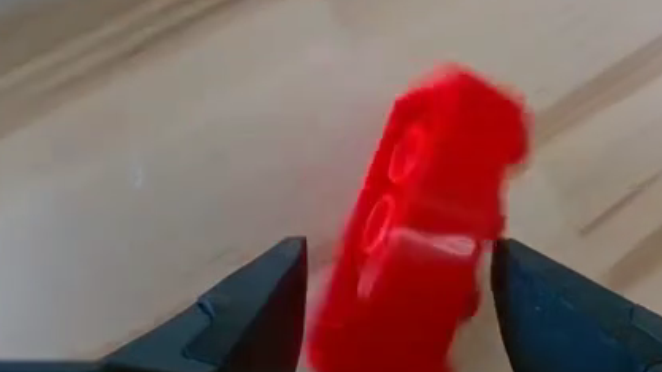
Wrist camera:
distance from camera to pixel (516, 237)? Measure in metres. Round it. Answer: approx. 0.13 m
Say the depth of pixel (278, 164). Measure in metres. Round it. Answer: approx. 0.13 m
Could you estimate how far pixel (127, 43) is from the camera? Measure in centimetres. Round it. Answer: approx. 13 cm
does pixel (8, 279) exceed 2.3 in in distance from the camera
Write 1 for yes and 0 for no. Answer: 1
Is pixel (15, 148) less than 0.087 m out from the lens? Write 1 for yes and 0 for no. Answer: 0
